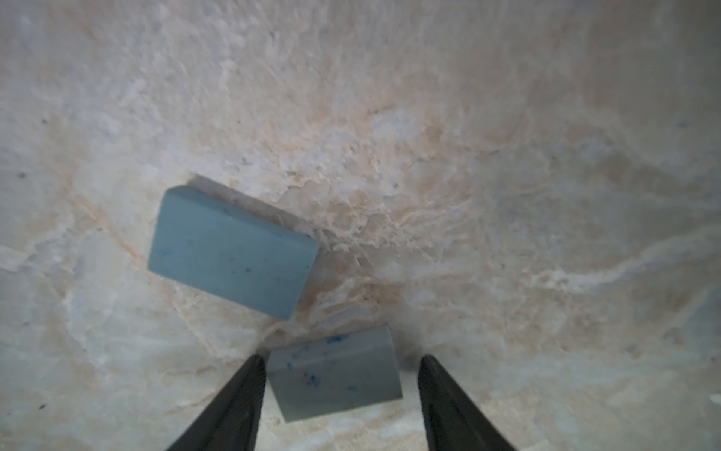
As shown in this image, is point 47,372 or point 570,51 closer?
point 570,51

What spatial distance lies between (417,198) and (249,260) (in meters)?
0.054

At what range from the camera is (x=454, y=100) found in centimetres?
7.2

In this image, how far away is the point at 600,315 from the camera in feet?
0.312

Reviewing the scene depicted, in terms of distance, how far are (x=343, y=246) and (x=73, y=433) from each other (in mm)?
133

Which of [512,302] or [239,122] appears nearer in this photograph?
[239,122]

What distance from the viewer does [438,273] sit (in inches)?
3.45

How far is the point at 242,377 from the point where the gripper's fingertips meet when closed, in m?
0.036

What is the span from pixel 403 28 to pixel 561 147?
0.190 ft

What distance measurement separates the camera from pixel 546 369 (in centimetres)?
10.2

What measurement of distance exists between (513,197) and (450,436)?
0.068 metres

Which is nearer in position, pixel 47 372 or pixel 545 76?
pixel 545 76

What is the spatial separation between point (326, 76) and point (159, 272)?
0.070 metres

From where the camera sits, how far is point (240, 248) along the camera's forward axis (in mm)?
72

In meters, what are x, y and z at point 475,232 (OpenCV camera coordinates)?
(0.044, 0.002, 0.084)

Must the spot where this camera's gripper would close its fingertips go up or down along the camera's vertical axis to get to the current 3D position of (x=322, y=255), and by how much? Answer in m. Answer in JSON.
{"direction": "up", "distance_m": 0.041}

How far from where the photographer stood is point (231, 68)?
6.8cm

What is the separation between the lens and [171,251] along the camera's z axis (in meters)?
0.072

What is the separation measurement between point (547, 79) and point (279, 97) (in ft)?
0.248

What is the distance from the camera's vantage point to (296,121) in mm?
72

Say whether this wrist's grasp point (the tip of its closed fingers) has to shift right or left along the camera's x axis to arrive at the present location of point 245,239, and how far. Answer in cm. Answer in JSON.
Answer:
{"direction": "left", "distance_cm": 2.8}

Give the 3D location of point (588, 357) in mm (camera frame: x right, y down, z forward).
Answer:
(97, 49, 101)

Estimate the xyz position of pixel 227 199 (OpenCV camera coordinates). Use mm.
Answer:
(-35, -7, 77)

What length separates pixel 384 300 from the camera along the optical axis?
0.090 m

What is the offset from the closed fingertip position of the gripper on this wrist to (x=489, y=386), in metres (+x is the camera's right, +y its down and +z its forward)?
(0.059, 0.011, 0.008)
